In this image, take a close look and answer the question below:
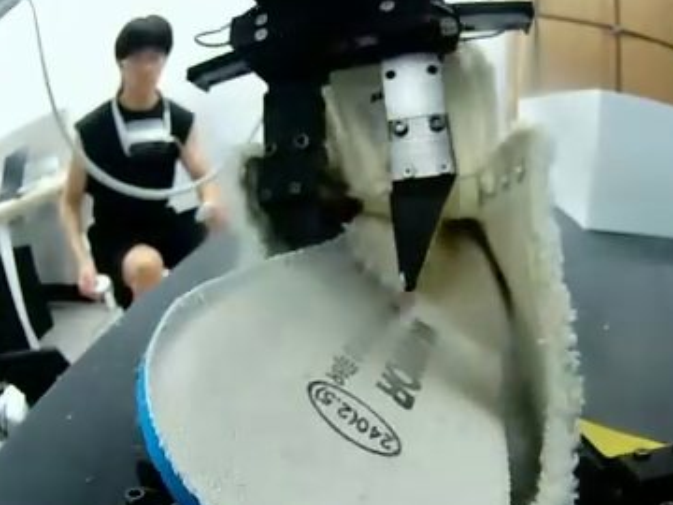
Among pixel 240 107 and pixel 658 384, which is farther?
pixel 240 107

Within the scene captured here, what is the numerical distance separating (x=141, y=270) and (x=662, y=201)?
3.910 feet

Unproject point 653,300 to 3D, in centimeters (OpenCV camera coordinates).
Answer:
(20.1, 2.8, 19.4)

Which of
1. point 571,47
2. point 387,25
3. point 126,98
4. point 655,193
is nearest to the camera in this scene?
point 387,25

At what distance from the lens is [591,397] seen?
0.127m

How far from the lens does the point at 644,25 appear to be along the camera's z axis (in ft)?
3.400

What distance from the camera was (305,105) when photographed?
14.0cm

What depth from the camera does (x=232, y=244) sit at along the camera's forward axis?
34.6cm

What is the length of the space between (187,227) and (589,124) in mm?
1226

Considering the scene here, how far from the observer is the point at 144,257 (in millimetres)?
1082

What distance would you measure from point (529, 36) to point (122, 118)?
1.404 metres

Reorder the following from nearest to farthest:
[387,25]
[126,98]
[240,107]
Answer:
1. [387,25]
2. [126,98]
3. [240,107]

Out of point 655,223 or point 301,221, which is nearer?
point 301,221

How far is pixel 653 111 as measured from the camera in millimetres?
274

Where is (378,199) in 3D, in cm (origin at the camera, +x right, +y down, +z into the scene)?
(1.4, -1.9, 13.8)

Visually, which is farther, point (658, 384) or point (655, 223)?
point (655, 223)

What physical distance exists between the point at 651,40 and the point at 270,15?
5.662 ft

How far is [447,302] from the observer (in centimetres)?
11.8

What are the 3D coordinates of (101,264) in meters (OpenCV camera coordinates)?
(-0.797, 0.021, 1.163)

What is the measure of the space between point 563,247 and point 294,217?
0.841 ft

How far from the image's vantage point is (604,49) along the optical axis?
3.674 ft

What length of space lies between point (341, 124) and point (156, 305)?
17.5 cm

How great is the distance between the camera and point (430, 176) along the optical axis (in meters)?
0.121
